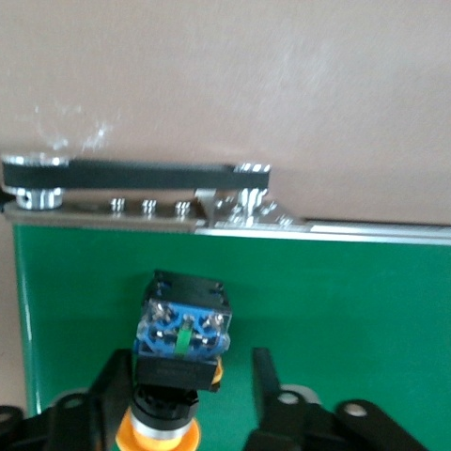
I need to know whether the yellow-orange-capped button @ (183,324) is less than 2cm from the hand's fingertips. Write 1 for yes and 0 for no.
0

